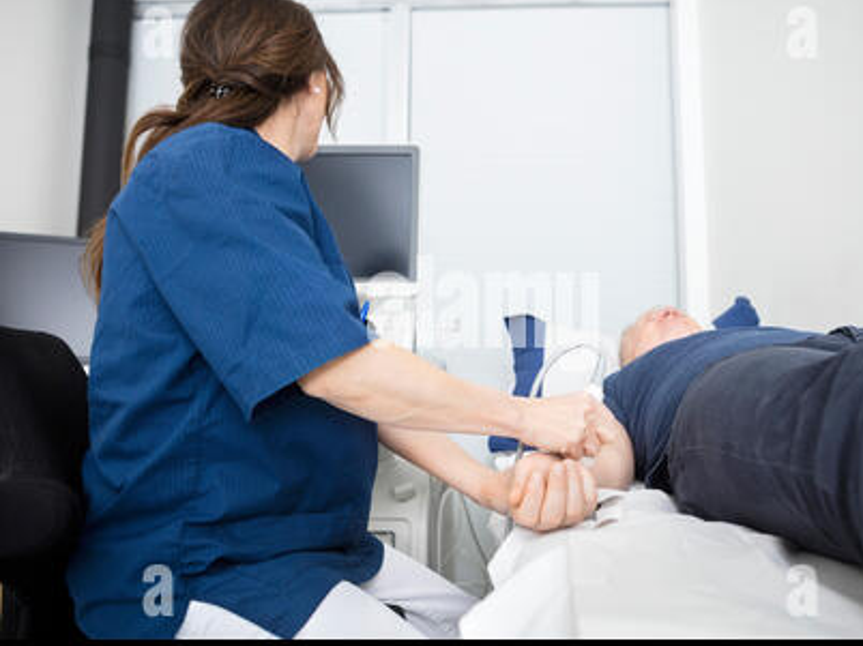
Q: Checking: how far is the blue scrub top at pixel (222, 400) from point (134, 563)? A rough figure will do.
A: 22 cm.
Q: How far away from the viewer does the blue scrub top sit? A rough figure will do.
A: 107 cm.
Q: Checking: how far is point (134, 563) from my camera right now? A rough figure will do.
A: 103 cm.
Q: please estimate depth for point (224, 162)
A rough figure will do.
A: 106 cm.
Q: Report the depth value at point (376, 376). A rough figure will do.
A: 102 cm.
